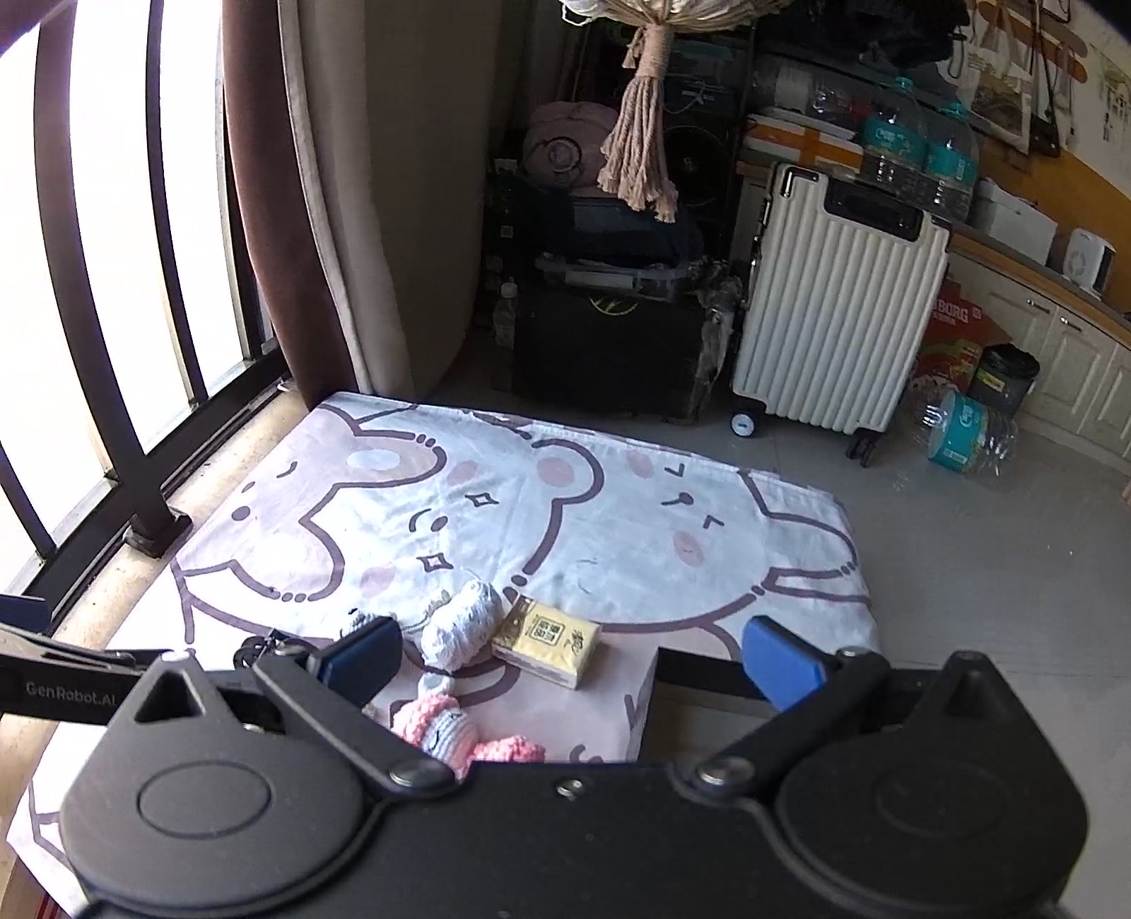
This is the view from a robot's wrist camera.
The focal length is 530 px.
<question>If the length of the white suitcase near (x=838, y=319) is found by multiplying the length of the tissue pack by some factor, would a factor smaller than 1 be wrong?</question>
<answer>Yes</answer>
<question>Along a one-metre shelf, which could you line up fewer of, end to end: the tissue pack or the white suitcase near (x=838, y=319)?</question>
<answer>The white suitcase</answer>
